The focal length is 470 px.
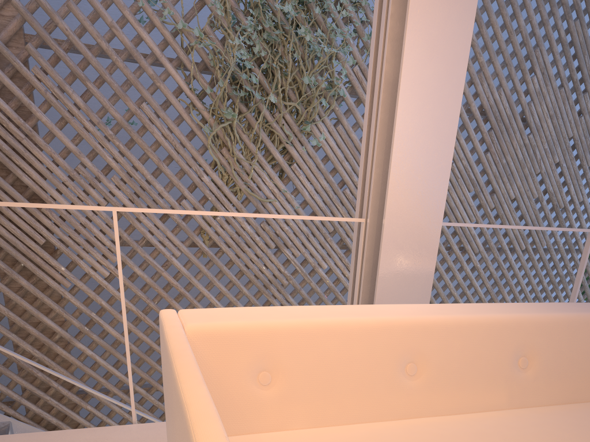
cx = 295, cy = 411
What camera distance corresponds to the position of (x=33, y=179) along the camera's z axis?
6.91 feet

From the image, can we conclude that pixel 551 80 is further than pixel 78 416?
Yes

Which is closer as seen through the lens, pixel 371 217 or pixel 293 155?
pixel 371 217

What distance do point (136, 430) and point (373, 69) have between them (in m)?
0.98

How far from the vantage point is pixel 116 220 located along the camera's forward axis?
3.22ft

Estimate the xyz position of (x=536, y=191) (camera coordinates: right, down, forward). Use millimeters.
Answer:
(1611, -1464, 3159)

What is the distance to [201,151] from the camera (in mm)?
2303

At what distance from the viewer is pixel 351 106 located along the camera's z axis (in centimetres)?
246

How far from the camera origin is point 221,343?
2.17 ft

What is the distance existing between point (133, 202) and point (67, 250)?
387 millimetres

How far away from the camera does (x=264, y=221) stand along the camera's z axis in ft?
8.20

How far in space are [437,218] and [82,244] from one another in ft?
5.75

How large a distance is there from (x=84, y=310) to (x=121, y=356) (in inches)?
11.2

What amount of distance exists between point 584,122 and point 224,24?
8.00 feet

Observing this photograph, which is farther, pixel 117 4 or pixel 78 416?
pixel 78 416

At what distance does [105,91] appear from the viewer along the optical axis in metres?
3.20

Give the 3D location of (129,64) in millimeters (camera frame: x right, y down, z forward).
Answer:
(-1113, -2335, 3184)

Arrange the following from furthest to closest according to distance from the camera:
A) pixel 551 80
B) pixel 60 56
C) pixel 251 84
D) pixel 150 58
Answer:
pixel 551 80
pixel 251 84
pixel 150 58
pixel 60 56

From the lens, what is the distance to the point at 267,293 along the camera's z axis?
2.66 metres

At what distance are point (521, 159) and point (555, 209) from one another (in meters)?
0.51

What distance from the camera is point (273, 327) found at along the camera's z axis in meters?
0.68

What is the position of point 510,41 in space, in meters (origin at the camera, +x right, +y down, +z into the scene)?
(1.24, -2.14, 2.74)

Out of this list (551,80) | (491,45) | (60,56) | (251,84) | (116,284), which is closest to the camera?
(60,56)
